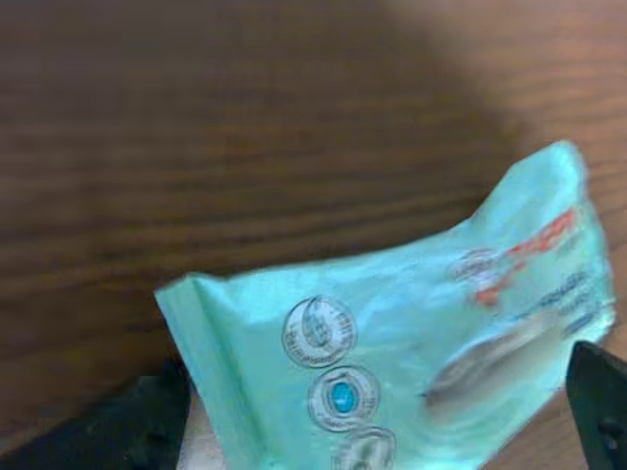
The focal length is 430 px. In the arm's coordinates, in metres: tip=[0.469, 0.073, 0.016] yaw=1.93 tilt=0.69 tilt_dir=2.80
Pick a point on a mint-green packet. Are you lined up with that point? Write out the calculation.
Mint-green packet: at (399, 353)
Where the gripper would land, going straight down: (367, 388)
Offset right in the picture ≈ 0.005 m
Offset up in the picture ≈ 0.009 m
Picture right, in the arm's axes = (cos(yaw), sin(yaw)) = (cos(1.93), sin(1.93)) = (-0.352, 0.936)
Picture up, in the arm's axes = (-sin(yaw), cos(yaw)) = (-0.936, -0.352)
Move = offset right · picture right + offset up · picture up = 0.005 · (-0.352, 0.936) + 0.009 · (-0.936, -0.352) = (-0.010, 0.002) m
New position = tip + move = (0.469, 0.073) + (-0.010, 0.002) = (0.459, 0.075) m
Length of the move = √((-0.010)² + 0.002²) = 0.010 m
Lined up (within 0.02 m)? 0.010 < 0.02, so yes
